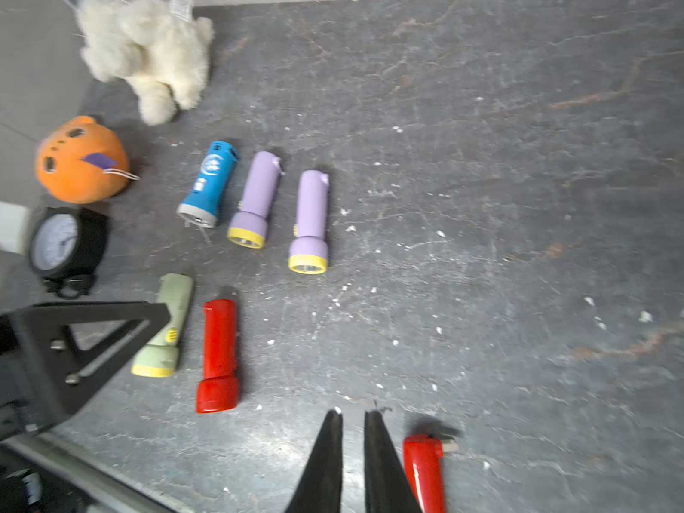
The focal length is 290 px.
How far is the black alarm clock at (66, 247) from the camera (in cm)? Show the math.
True span ≈ 13.6 cm
Opposite edges: (52, 292), (79, 207)
Span in pixels = √((79 − 52)² + (292 − 207)²) = 89 px
Depth = focal length × true span / span in pixels = 290 × 13.6 / 89 = 44.3 cm
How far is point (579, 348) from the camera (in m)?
0.29
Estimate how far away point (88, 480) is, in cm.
38.0
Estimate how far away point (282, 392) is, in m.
0.35
